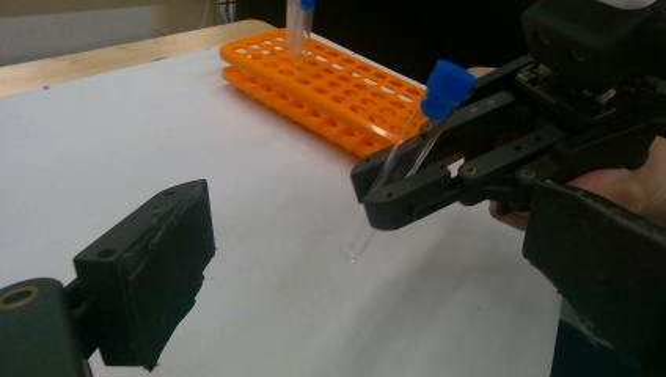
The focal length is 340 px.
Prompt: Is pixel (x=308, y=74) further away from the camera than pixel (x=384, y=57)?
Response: no

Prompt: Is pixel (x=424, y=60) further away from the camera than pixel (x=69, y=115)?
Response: yes

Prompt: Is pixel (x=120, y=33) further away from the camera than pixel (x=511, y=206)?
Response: yes

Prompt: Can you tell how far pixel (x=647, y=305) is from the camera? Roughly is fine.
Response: 62 mm

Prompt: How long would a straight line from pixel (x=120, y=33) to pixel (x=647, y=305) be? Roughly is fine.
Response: 2338 mm

